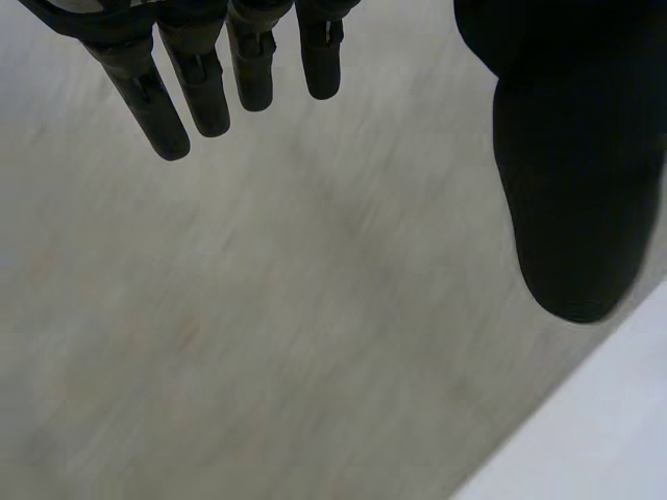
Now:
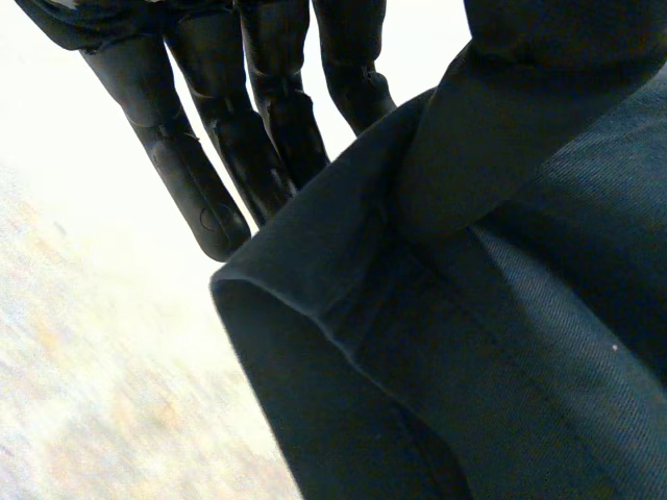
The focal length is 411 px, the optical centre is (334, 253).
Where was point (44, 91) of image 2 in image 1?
out of view
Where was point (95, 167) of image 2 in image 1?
[71, 65]
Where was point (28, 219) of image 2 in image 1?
out of view
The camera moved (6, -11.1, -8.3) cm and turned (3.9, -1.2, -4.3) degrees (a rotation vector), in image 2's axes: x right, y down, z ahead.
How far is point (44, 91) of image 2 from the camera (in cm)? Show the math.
Same point in image 1: out of view, so can't triangulate
Estimated depth ≈ 70.3 cm
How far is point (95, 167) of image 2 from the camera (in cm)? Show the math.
Same point in image 1: (71, 65)
Lens distortion: small
Without the rotation = (71, 65) rotated by (-3.9, 1.2, 4.3) degrees = (104, 82)
Parallax in y = 82 - 167 = -85 px
Pixels from centre = 82 - 253 = -171 px
Depth = (focal length × move down - pixels from centre × move ahead) / parallax = (411 × (-11.1) - (-171) × (-8.3)) / (-85) = (-4562.1 - 1419.3) / (-85) = -5981.4 / (-85) = 70.4 cm
